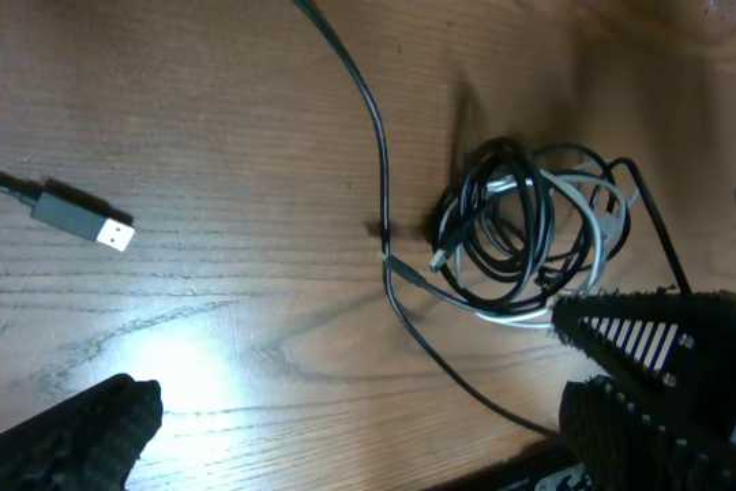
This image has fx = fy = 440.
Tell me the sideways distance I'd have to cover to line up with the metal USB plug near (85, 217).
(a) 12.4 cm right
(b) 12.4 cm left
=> b
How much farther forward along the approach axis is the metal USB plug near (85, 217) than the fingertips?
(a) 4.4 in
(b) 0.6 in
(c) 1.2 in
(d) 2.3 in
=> a
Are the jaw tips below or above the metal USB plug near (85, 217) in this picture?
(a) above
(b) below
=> b
